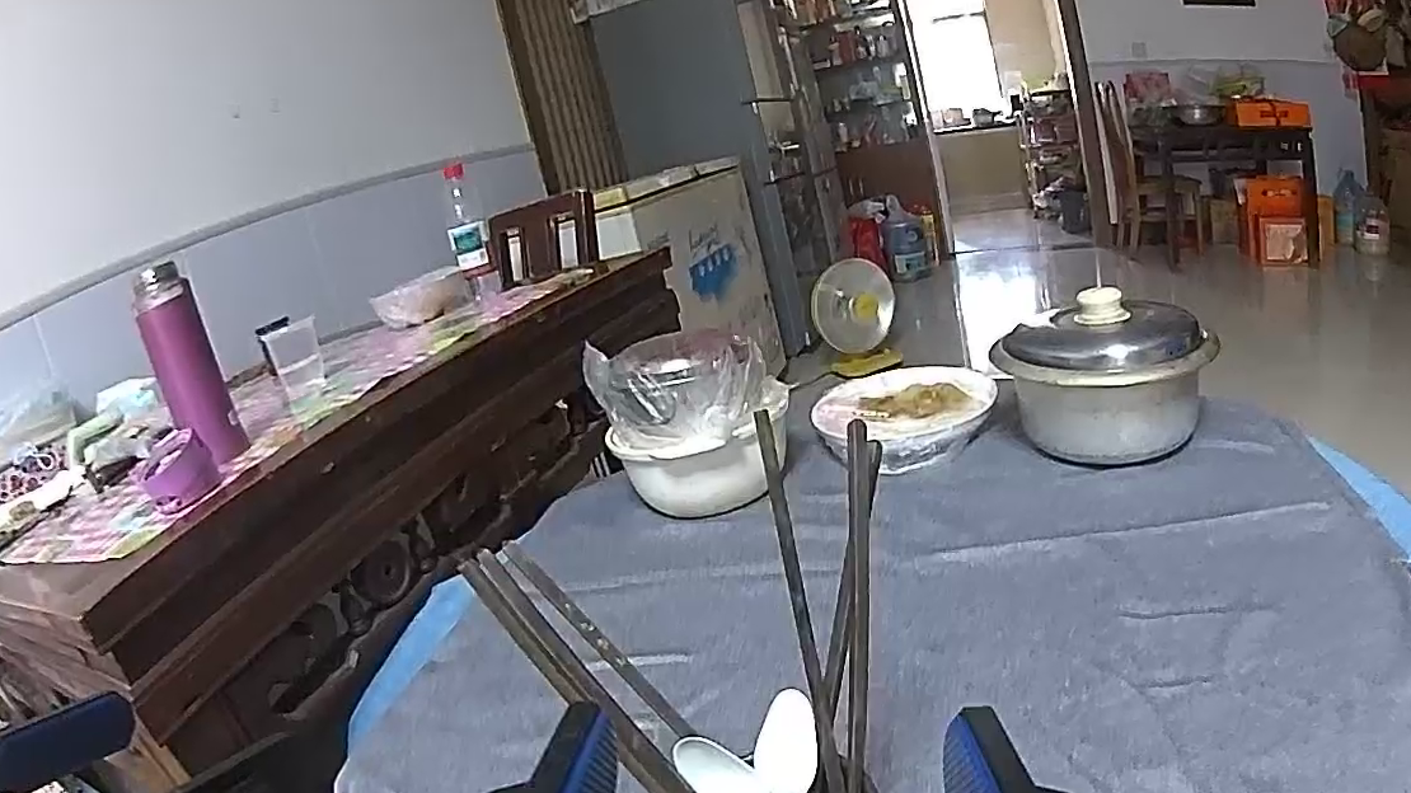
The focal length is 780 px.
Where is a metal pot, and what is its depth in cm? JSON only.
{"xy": [1109, 372], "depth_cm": 61.2}
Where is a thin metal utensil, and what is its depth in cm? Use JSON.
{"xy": [493, 585], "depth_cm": 27.5}
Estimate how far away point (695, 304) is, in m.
2.231
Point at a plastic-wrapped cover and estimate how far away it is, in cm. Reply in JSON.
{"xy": [684, 390], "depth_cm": 69.5}
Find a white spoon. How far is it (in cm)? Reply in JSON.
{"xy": [734, 792], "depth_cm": 28.9}
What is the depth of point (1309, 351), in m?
2.305
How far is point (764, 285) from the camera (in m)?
2.884
